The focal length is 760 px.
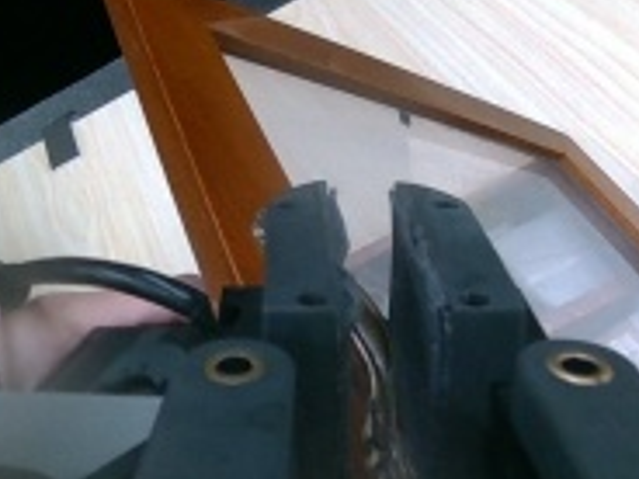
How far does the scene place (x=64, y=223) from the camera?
452 millimetres

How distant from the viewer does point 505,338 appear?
81 millimetres

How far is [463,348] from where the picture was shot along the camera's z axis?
0.081 m

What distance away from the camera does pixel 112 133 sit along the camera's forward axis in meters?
0.491

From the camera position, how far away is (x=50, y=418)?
0.126 meters

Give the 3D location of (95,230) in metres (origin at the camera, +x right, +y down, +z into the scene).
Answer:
(-0.132, -0.005, 0.440)

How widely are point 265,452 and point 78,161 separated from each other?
0.454m

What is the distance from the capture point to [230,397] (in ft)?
0.223

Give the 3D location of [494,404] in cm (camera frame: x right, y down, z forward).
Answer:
(1.9, 1.7, 8.2)

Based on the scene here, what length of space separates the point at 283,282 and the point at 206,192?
7.2 centimetres

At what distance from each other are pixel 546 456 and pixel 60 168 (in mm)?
464

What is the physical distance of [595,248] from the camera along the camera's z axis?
0.284m

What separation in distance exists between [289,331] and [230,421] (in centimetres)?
1.7

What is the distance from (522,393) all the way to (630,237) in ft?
0.788

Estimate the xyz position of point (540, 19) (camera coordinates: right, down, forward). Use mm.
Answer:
(127, -128, 435)

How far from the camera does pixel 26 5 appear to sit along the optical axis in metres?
0.920

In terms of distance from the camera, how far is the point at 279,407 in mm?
67
